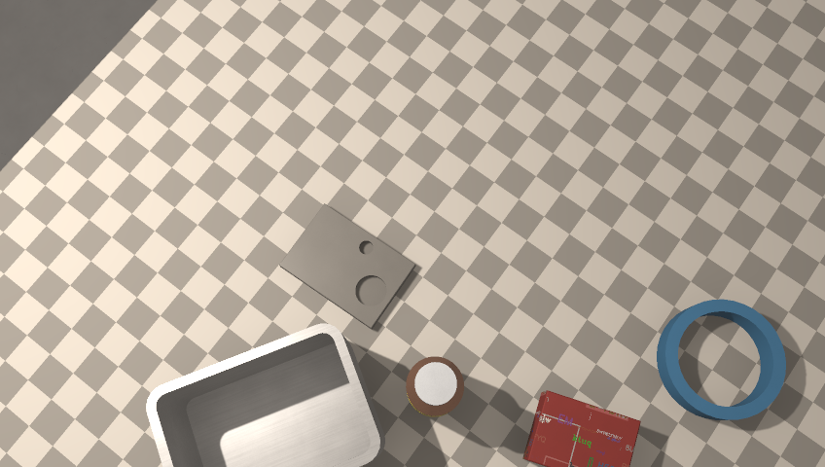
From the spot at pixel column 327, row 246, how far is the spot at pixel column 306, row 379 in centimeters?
11.3 centimeters.

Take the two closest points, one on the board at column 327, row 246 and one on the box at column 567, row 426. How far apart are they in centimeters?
14.5 centimeters.

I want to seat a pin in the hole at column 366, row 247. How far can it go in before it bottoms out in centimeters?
0.6 centimeters.

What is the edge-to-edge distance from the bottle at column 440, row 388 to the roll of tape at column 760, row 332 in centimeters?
16.5 centimeters.

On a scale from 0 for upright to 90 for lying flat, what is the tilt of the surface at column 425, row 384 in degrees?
90°.

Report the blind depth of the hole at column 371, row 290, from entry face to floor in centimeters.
0.5 centimeters.

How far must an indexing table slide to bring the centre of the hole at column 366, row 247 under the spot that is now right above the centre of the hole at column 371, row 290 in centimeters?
3.8 centimeters.

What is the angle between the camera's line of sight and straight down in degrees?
14°.

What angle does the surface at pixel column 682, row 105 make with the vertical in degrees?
90°.

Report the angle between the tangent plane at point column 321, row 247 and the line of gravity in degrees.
90°.

